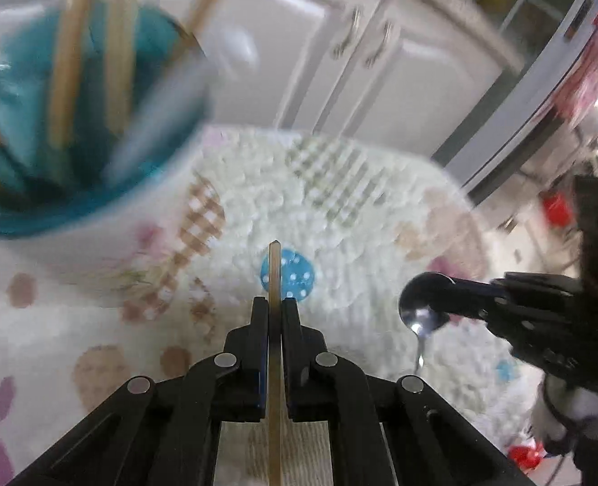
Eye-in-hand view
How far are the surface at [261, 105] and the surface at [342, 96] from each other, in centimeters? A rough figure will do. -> About 17 cm apart.
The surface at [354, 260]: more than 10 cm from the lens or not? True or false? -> true
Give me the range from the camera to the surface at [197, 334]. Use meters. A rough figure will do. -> The surface at [197, 334] sits about 0.16 m away.
